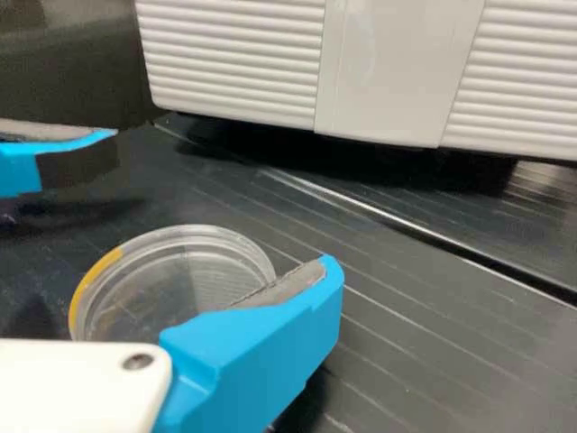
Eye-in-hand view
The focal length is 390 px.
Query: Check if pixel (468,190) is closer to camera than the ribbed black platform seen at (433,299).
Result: no
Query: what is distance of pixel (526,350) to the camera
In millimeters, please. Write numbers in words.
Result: one hundred ninety millimetres
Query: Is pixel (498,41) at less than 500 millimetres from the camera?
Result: yes
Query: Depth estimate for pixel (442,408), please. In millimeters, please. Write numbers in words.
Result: one hundred sixty-six millimetres
